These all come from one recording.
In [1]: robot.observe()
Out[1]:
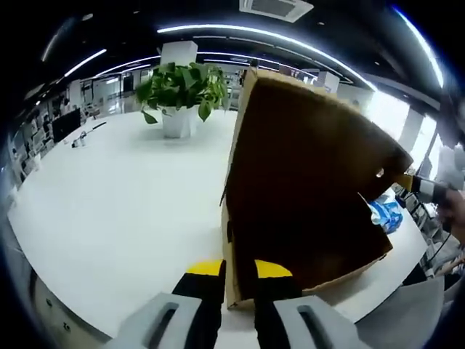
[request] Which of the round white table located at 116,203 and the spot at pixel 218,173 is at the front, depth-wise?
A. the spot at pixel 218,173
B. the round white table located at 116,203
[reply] B
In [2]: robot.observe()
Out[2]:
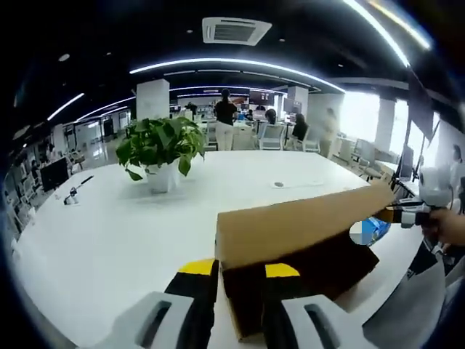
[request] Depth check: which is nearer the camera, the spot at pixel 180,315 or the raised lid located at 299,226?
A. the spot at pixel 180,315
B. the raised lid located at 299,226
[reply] A
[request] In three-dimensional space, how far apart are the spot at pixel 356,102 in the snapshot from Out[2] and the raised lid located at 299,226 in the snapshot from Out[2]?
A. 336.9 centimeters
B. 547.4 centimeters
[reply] B
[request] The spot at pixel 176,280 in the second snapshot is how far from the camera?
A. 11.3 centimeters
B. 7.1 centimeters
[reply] B
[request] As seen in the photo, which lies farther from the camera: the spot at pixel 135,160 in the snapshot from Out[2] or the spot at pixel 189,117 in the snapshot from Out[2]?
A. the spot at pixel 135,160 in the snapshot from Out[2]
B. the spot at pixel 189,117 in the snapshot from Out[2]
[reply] B
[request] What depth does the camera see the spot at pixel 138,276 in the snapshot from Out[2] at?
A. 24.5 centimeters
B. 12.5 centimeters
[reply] A
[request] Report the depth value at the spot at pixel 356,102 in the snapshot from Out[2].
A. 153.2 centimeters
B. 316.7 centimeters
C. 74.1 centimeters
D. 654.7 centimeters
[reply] B
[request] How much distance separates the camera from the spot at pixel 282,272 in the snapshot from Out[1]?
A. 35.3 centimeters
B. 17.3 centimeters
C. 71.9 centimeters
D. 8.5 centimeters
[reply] D
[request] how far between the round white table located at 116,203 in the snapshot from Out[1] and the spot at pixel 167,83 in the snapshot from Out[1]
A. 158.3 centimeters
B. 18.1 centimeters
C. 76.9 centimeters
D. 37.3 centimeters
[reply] D
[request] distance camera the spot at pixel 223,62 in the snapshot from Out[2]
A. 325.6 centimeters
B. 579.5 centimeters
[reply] A
